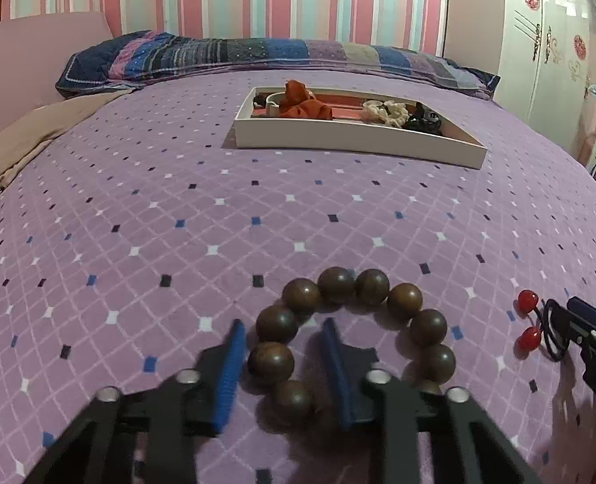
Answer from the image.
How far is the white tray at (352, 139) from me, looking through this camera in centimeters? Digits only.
29.2
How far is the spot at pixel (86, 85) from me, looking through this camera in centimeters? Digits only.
76.7
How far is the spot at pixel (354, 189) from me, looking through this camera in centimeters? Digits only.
22.9
